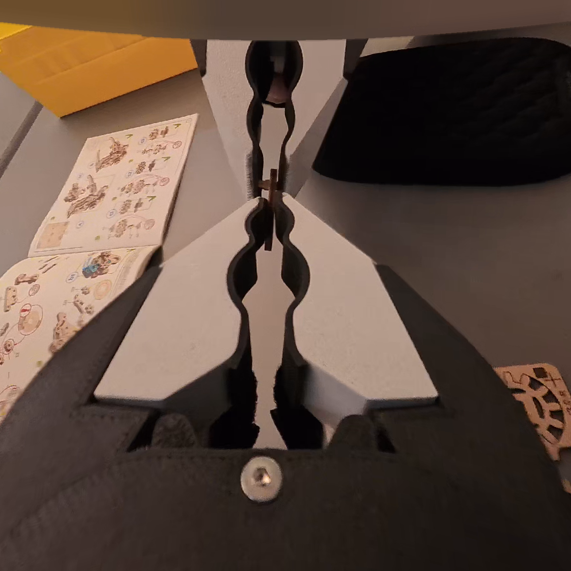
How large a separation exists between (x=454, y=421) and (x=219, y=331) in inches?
1.84

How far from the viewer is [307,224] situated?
0.11m

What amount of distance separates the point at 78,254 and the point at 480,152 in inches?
12.09

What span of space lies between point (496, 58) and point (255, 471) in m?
0.29

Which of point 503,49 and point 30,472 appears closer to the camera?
point 30,472

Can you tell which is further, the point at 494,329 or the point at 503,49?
the point at 503,49

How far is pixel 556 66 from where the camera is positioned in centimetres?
21.5

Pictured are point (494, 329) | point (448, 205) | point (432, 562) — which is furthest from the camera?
point (448, 205)

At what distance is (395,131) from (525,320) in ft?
0.45

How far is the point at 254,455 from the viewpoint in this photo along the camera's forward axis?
57mm

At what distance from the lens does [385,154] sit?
0.746 feet

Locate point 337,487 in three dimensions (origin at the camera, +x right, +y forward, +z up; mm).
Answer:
(7, 55, -27)

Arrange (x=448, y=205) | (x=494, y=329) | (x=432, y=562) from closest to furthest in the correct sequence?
(x=432, y=562), (x=494, y=329), (x=448, y=205)

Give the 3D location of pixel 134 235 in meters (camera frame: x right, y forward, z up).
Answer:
(-0.125, 0.285, 0.043)

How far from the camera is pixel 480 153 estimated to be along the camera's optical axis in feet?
0.68

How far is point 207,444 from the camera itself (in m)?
0.20

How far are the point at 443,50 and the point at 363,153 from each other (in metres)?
0.11

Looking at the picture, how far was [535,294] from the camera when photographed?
0.619ft

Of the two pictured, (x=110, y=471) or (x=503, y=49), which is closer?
(x=110, y=471)

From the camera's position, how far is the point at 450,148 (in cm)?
21.5

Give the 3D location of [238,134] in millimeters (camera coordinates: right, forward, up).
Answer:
(-20, 143, 65)

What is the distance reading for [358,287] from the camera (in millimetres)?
90

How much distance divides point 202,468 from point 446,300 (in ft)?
0.58
